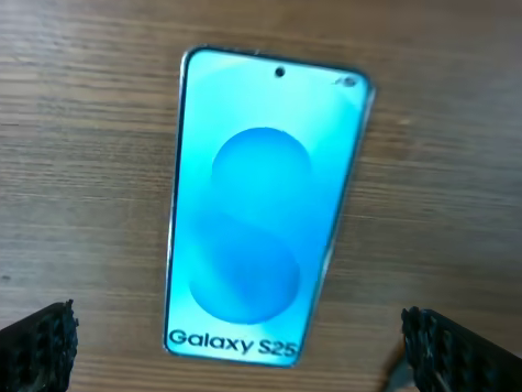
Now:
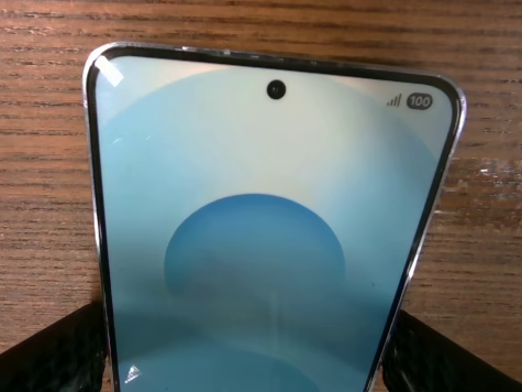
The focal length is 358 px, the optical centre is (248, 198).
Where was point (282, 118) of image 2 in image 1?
[281, 88]
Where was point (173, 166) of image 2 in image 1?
[222, 110]
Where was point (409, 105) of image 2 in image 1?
[344, 84]
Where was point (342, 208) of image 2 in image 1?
[309, 138]
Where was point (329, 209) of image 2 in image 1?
[302, 138]
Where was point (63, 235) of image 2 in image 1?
[149, 152]
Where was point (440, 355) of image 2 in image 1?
on the gripper
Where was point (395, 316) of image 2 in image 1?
[338, 208]
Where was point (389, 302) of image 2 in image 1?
[335, 198]
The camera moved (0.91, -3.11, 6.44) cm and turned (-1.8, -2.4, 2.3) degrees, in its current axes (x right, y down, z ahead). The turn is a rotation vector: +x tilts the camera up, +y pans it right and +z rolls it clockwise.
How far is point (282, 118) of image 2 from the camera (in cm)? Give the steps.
Match in image 1: (281, 88)
Lens distortion: small
With the camera's turn undone = (281, 88) rotated by (1.8, 2.4, -2.3) degrees = (292, 73)
Parallax in y = 73 − 118 = -45 px
Pixels from centre = 73 − 198 = -125 px
Depth = (focal length × move down − pixels from centre × move ahead) / parallax = (358 × (-3.11) − (-125) × 6.44) / (-45) = (-1113.38 − (-805)) / (-45) = -308.38 / (-45) = 6.9 cm
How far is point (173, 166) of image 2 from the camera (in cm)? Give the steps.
Match in image 1: (222, 110)
Lens distortion: small
With the camera's turn undone = (222, 110) rotated by (1.8, 2.4, -2.3) degrees = (233, 99)
Parallax in y = 99 − 166 = -67 px
Pixels from centre = 99 − 198 = -99 px
Depth = (focal length × move down − pixels from centre × move ahead) / parallax = (358 × (-3.11) − (-99) × 6.44) / (-67) = (-1113.38 − (-637.56)) / (-67) = -475.82 / (-67) = 7.1 cm
